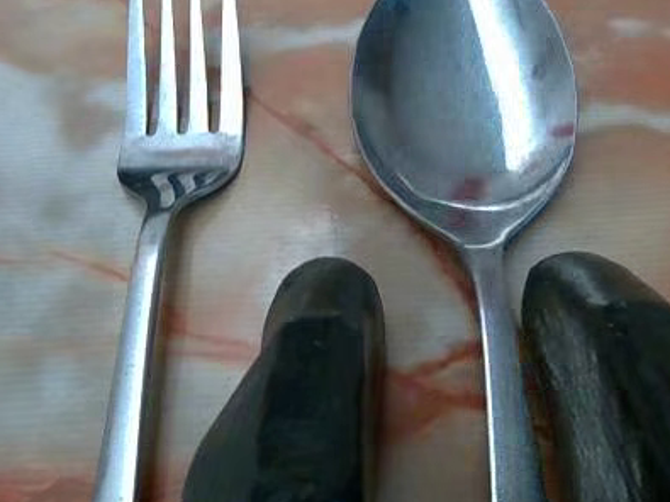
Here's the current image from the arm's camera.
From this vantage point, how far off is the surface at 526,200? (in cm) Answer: ~12.3cm
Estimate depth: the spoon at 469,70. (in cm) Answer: ~13.1cm
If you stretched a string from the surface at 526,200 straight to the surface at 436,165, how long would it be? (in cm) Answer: ~1.8cm
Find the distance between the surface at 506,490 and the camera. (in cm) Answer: ~8.8cm
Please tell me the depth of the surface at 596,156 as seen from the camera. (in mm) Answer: ~126mm
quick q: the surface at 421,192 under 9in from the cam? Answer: yep
